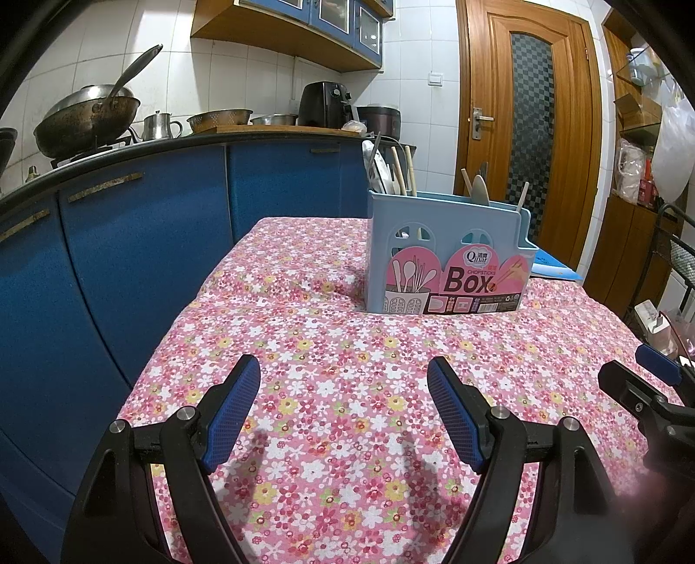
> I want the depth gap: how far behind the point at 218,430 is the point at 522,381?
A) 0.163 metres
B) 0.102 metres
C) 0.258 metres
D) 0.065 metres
B)
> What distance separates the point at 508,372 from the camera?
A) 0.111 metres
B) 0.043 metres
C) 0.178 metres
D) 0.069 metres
C)
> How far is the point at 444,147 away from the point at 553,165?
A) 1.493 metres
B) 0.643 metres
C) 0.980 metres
B)
